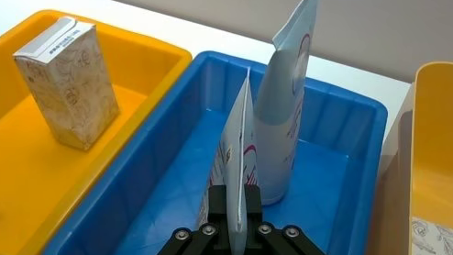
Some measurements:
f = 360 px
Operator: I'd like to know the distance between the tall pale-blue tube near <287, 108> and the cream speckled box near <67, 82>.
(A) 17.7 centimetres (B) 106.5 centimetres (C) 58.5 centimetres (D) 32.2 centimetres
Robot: A
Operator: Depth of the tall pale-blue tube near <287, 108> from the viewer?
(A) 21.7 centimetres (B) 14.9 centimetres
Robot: A
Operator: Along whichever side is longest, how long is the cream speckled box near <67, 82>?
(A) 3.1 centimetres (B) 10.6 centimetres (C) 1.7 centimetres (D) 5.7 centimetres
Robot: B
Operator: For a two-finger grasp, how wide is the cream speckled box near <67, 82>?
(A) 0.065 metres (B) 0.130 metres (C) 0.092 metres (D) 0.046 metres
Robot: A
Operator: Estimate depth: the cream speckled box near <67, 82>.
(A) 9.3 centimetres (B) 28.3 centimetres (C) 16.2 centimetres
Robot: B
